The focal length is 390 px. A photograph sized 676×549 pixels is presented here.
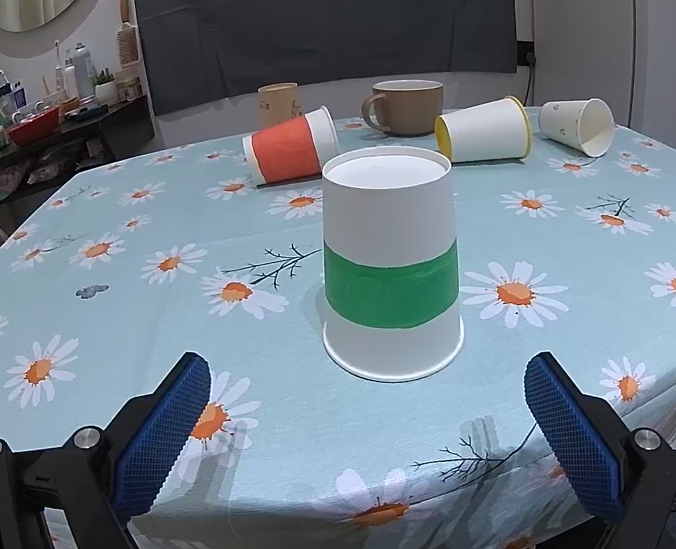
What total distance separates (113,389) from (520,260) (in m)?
0.263

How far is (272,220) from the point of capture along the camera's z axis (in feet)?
1.078

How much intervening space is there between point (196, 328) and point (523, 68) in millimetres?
1309

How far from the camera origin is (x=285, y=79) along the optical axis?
1028mm

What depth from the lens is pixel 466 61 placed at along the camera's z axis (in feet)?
3.440

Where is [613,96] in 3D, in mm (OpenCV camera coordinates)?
(714, -454, 757)

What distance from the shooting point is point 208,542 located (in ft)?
0.447

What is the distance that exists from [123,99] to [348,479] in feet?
3.850

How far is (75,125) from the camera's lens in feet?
2.588

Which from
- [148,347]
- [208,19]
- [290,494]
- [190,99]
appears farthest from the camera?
[190,99]

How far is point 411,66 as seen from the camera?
1.044m

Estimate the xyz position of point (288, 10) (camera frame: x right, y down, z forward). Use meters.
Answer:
(-0.152, -0.731, 0.913)

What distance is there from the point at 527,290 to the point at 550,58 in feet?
3.785

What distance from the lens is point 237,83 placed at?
1.016 meters

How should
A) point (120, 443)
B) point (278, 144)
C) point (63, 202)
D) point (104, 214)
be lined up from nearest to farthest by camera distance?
point (120, 443) < point (278, 144) < point (104, 214) < point (63, 202)

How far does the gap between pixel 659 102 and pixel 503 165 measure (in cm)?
73.0

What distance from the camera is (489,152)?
1.245ft

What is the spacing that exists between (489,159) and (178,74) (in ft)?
3.201

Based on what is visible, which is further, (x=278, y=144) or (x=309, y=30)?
(x=309, y=30)

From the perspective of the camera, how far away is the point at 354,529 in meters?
0.142

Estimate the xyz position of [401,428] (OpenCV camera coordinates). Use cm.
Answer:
(2.6, 6.5, 15.5)

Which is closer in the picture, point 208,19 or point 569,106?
point 569,106
